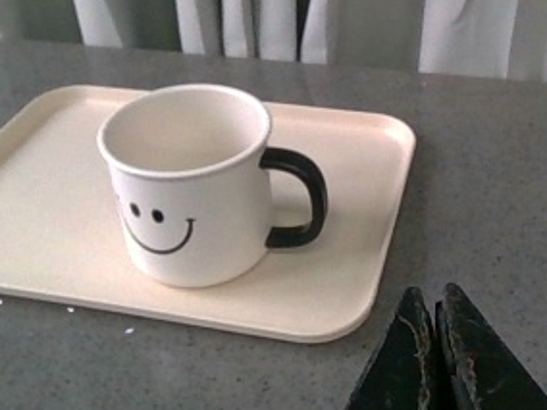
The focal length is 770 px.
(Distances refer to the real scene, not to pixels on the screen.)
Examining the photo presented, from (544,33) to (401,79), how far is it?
0.413 feet

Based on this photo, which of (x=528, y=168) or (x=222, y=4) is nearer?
(x=528, y=168)

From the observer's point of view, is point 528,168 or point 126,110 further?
point 528,168

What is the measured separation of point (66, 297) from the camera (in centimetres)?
45.0

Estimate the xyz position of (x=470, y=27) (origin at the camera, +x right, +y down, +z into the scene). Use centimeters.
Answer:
(16.2, -14.5, 60.6)

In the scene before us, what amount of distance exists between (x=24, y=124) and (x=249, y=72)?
18.9cm

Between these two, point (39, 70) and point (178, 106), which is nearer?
point (178, 106)

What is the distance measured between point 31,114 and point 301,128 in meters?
0.211

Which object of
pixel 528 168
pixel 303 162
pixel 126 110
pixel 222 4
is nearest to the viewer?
pixel 303 162

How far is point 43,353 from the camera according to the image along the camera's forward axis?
1.418 feet

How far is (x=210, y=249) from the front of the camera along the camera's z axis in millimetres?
436

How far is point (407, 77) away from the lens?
0.651m

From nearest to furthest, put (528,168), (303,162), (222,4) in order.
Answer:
(303,162) → (528,168) → (222,4)

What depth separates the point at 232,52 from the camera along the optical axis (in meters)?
0.707

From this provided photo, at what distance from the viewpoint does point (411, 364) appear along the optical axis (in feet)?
0.268

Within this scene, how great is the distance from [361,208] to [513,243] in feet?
0.332

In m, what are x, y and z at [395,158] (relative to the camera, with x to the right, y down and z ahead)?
(0.089, -0.034, 0.548)

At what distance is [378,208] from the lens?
1.655 feet

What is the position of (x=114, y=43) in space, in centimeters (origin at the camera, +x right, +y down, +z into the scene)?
(-14.9, -15.5, 74.0)

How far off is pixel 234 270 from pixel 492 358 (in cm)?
37.6

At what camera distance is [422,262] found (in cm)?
46.2

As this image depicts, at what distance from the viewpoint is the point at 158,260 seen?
0.443 metres

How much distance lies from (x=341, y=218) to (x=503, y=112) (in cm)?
18.6
